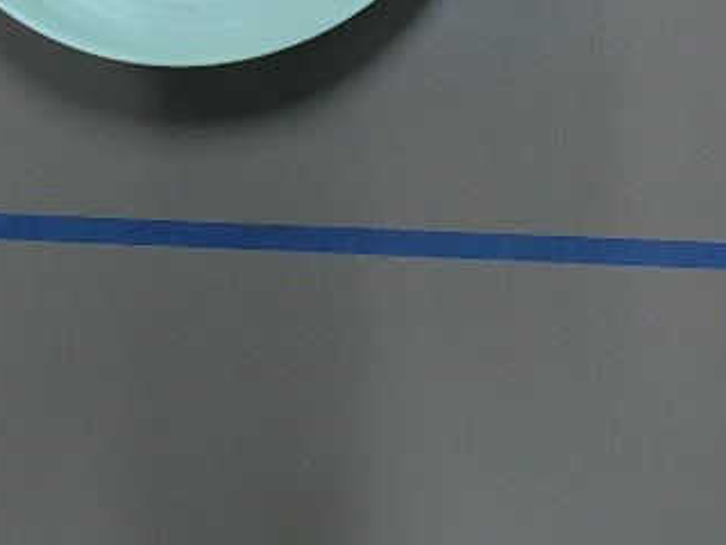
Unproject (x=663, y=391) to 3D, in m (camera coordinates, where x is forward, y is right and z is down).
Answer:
(0.399, 0.114, 0.045)

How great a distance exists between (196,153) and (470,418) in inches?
5.83

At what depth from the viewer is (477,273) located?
40.3 centimetres

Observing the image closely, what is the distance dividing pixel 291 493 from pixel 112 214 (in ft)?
0.423

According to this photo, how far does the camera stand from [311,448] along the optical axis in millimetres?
402

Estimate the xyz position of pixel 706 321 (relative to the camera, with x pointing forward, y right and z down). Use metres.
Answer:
(0.399, 0.130, 0.018)

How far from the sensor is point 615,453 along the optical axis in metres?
0.398

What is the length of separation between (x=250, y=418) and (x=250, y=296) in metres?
0.047

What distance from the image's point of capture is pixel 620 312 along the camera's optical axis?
1.315 feet

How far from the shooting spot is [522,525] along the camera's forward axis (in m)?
0.398

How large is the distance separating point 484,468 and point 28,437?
0.578ft

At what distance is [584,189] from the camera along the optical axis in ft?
1.323

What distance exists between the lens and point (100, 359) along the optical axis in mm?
407

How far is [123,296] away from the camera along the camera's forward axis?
40.7 centimetres

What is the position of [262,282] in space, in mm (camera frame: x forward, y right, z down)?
(406, -39, 4)

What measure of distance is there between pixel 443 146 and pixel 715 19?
0.116 meters

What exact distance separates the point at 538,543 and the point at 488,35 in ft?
0.643

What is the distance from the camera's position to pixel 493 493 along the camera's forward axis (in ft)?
1.310
